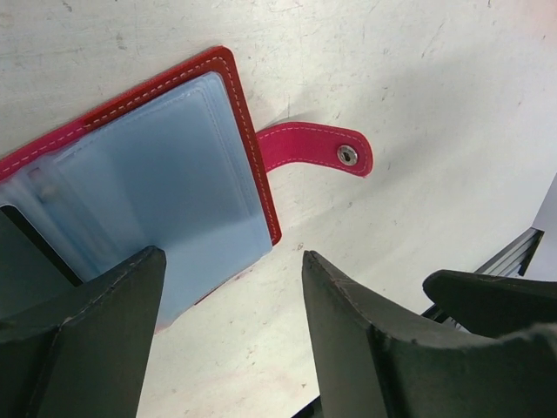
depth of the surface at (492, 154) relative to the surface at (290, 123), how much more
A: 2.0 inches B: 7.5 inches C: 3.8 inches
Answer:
B
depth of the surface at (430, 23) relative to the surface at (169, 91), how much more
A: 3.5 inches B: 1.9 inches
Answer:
A
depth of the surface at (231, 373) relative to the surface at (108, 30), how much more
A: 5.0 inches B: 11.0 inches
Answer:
A
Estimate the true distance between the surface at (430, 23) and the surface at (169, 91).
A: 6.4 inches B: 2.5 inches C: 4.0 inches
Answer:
A
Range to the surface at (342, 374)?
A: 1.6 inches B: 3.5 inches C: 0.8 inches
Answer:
B
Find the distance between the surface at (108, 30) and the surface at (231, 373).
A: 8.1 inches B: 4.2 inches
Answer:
A
